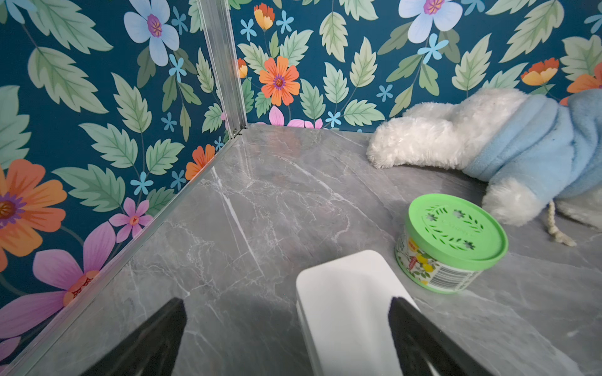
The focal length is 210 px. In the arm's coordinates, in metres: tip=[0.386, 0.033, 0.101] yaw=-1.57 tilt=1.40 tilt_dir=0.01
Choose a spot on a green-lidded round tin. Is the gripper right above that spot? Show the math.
Green-lidded round tin: pixel (452, 243)
Spot straight below the gripper: (296, 374)
Gap right in the image: about 0.124 m
Gap up in the image: about 0.061 m
Image right, in the arm's axes = (cos(yaw), sin(yaw)) = (cos(-1.57), sin(-1.57)) = (0.001, -1.000)
Image up, in the arm's axes = (-sin(yaw), cos(yaw)) = (1.000, 0.001)
Move = gap right * image right + gap up * image up = 0.124 * (0.001, -1.000) + 0.061 * (1.000, 0.001) = (0.061, -0.124) m
Target = tip + move = (0.386, 0.033) + (0.061, -0.124) = (0.447, -0.091) m
Length of the move = sqrt(0.061^2 + (-0.124)^2) = 0.138 m
Lined up (within 0.02 m)? 0.138 >= 0.02, so no
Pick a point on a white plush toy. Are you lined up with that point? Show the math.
White plush toy: pixel (523, 143)
Spot straight below the gripper: (296, 374)
Gap right in the image: about 0.238 m
Gap up in the image: about 0.153 m
Image right, in the arm's axes = (cos(yaw), sin(yaw)) = (cos(-1.57), sin(-1.57)) = (0.001, -1.000)
Image up, in the arm's axes = (-sin(yaw), cos(yaw)) = (1.000, 0.001)
Move = gap right * image right + gap up * image up = 0.238 * (0.001, -1.000) + 0.153 * (1.000, 0.001) = (0.153, -0.238) m
Target = tip + move = (0.386, 0.033) + (0.153, -0.238) = (0.539, -0.205) m
Length of the move = sqrt(0.153^2 + (-0.238)^2) = 0.283 m
Lined up (within 0.02 m)? 0.283 >= 0.02, so no
